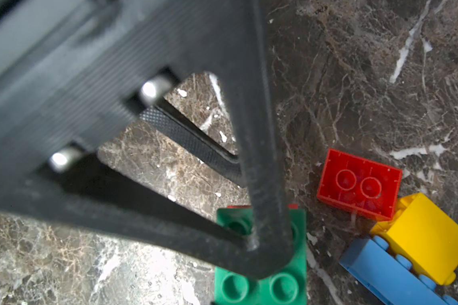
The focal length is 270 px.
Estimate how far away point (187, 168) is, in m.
0.204
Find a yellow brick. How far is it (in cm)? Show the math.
Position in the image: (423, 235)
Edge pixels: (408, 259), (447, 215)
Apparent span = sqrt((447 - 408)**2 + (259 - 215)**2) = 59 px
Actual span ~ 3.3 cm
Distance = focal length * actual span / apparent span = 270 * 3.3 / 59 = 15.1 cm
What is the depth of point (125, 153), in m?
0.210
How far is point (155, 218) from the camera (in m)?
0.066
